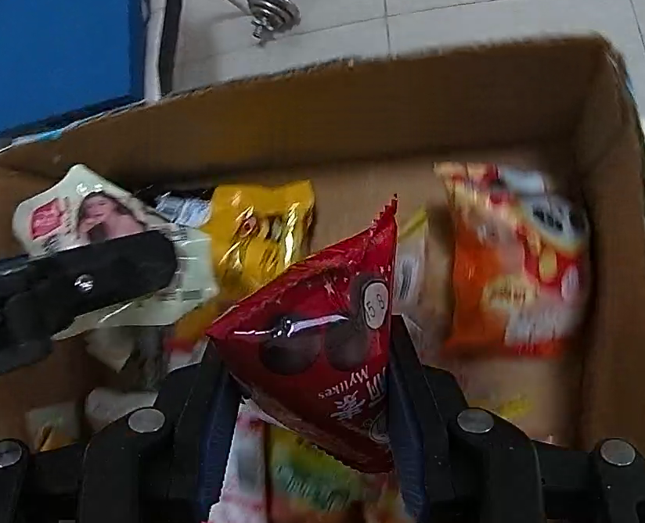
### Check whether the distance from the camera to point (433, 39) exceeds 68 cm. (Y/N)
Y

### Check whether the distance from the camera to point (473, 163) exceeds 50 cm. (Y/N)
N

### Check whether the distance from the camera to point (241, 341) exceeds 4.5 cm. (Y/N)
Y

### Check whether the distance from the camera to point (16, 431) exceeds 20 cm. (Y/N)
Y

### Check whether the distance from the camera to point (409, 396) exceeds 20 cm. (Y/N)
N

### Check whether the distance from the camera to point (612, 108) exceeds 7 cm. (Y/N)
Y

